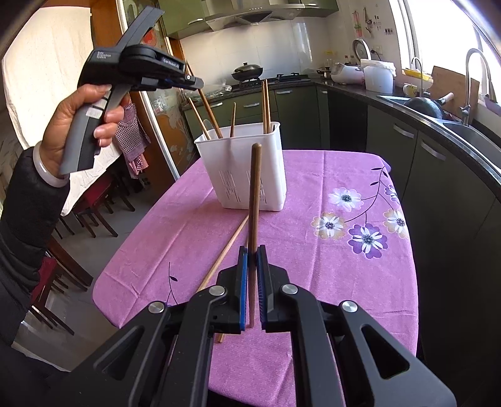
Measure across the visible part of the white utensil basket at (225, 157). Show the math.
Real size: about 16.4 cm
Opposite edges: (236, 125), (245, 209)
Size in the image = sqrt((245 - 236)^2 + (209 - 125)^2) = 84 px
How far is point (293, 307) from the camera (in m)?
0.071
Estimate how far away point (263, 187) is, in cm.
33.8
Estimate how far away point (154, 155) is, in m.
1.331
